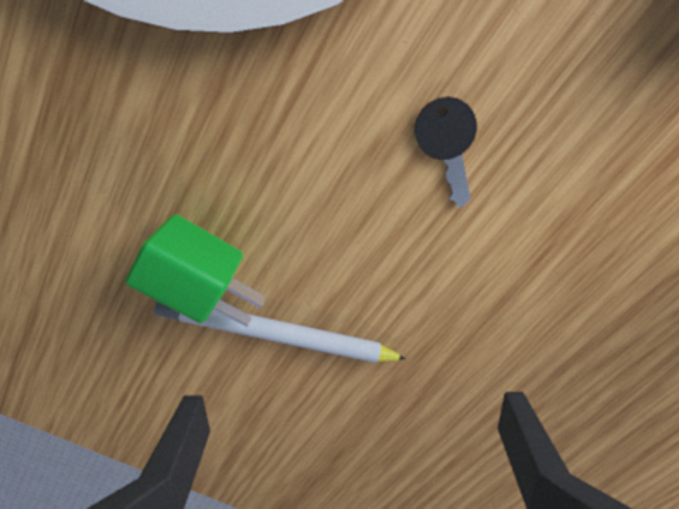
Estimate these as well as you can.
How far is the charger at column 190, row 272 beyond where the jaws currently end, along the gripper axis? 7 centimeters.
How far is the pen at column 292, row 335 beyond where the jaws currently end, along the gripper axis? 9 centimeters.
How far is pixel column 490, row 499 beyond where the jaws currently end, along the gripper axis? 10 centimeters.
